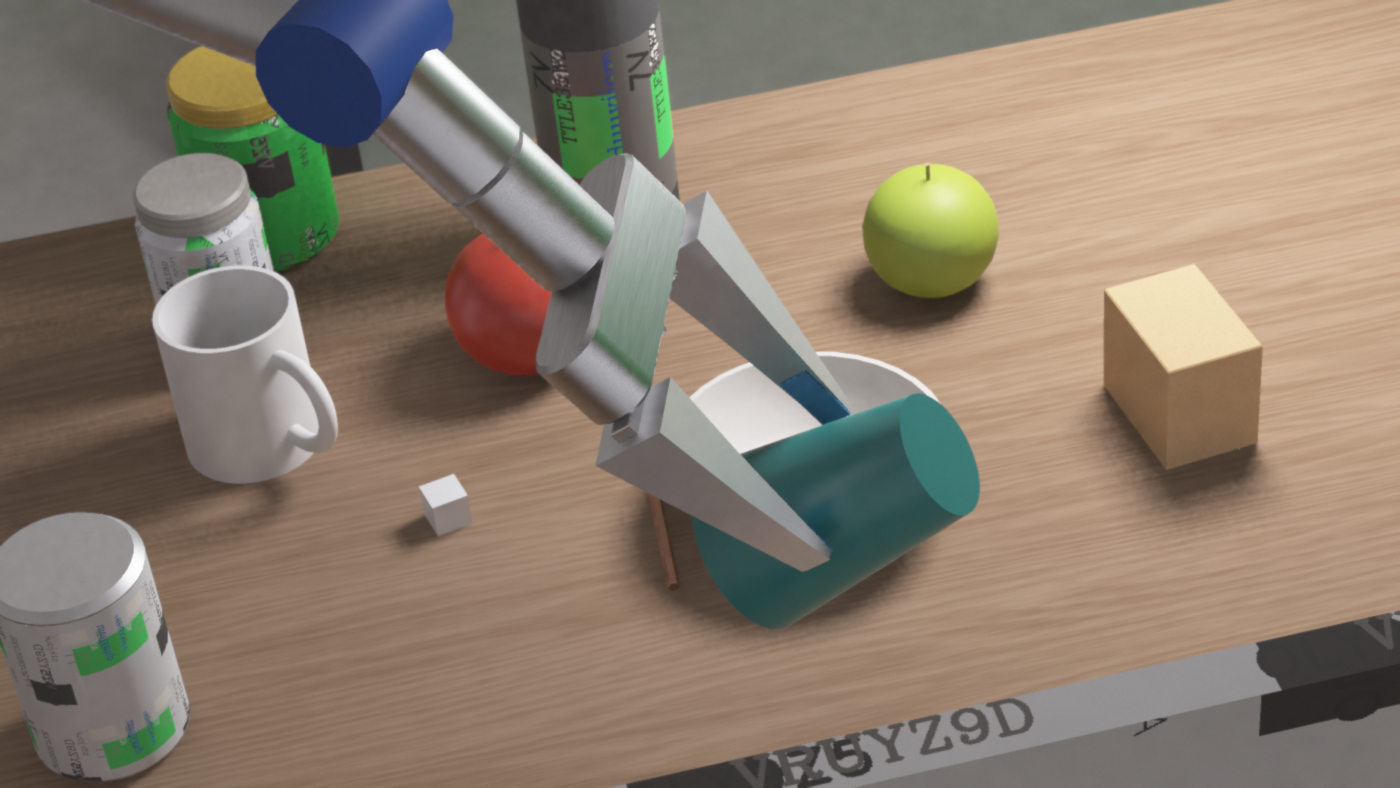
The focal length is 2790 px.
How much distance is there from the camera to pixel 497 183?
3.557 feet

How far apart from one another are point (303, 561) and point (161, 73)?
6.953 feet

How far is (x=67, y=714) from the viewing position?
1.272 m

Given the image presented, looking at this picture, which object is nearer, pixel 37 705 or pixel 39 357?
pixel 37 705

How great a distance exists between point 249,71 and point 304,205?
3.24 inches

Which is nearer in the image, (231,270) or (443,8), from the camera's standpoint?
(443,8)

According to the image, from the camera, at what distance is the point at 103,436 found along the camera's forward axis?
150.6 centimetres

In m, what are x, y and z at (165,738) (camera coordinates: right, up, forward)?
(-0.250, -0.161, 1.305)

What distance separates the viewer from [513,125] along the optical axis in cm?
109.2

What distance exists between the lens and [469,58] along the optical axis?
3393 mm

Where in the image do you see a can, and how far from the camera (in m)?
(89, 647), 1.249 m

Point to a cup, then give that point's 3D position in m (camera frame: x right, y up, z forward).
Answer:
(849, 503), at (0.063, -0.046, 1.172)

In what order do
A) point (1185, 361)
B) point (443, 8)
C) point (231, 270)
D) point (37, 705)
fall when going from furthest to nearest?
1. point (231, 270)
2. point (1185, 361)
3. point (37, 705)
4. point (443, 8)

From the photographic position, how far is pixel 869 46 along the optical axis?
333.7 centimetres

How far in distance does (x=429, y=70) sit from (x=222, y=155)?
515 mm

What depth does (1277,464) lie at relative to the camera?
140.8cm

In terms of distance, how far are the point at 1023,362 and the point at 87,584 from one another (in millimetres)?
516

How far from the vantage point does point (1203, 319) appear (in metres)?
1.400

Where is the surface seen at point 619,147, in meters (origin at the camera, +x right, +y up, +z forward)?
(-0.044, 0.134, 1.523)
